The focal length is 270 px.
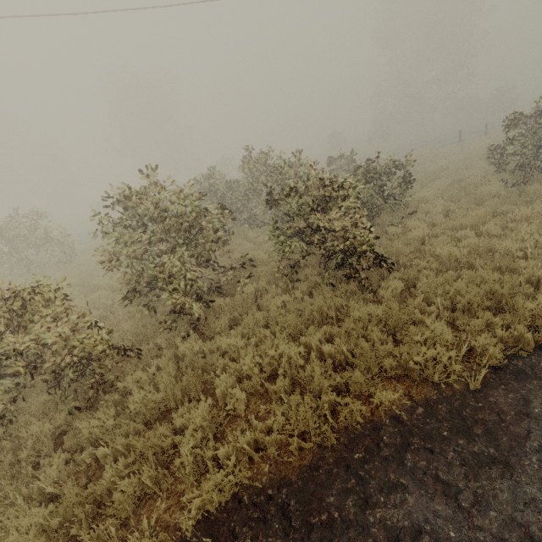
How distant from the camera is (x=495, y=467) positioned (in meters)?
3.15

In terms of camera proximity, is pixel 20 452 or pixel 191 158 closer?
pixel 20 452

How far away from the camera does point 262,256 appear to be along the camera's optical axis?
9391 millimetres

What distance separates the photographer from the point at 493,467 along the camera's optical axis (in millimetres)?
3154

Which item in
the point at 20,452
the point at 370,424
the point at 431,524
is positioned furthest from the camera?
the point at 20,452

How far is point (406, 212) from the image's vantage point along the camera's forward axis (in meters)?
10.0

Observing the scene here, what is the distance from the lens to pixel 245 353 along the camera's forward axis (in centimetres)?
535

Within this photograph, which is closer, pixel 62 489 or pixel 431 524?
pixel 431 524

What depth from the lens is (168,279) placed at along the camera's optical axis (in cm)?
582

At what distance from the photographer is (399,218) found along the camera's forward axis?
10.0 metres

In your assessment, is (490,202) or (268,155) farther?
(268,155)

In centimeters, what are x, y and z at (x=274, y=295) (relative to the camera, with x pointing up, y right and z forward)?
(-65, 10, 726)

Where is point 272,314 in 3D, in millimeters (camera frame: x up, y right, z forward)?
(-951, 28, 5910)

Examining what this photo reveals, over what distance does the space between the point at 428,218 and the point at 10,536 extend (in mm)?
11509

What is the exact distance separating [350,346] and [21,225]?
697 inches

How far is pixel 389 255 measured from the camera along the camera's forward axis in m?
7.73

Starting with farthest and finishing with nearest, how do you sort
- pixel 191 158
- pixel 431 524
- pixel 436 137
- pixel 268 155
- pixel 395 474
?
pixel 191 158
pixel 436 137
pixel 268 155
pixel 395 474
pixel 431 524

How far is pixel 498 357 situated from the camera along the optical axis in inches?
160
